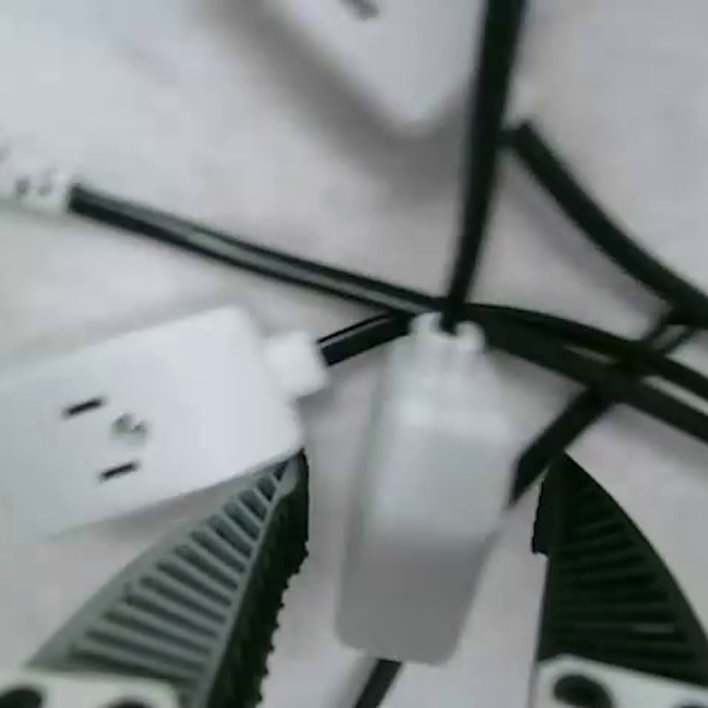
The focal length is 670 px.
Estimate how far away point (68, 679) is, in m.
0.076
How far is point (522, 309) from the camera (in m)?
0.117
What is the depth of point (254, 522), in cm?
10.9
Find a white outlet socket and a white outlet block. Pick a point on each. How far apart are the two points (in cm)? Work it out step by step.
White outlet socket: at (126, 424), depth ≈ 10.9 cm
White outlet block: at (400, 52), depth ≈ 9.4 cm
Difference in the image plane ≈ 6.9 cm
Depth difference = 10.9 - 9.4 = 1.5 cm
Distance = sqrt(difference in the image plane^2 + depth difference^2) = sqrt(6.9^2 + 1.5^2) = 7.1 cm
